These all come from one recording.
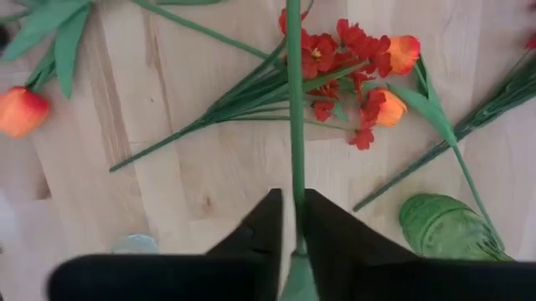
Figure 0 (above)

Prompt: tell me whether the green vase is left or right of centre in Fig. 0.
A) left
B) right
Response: B)

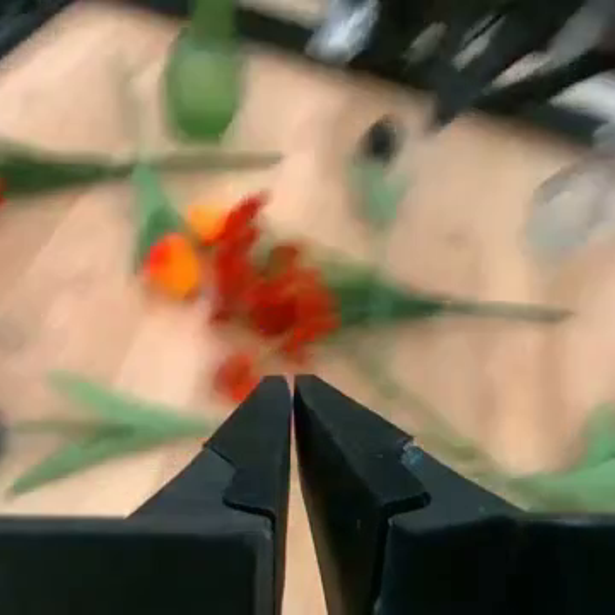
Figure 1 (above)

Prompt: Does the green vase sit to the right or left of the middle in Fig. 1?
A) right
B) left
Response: B)

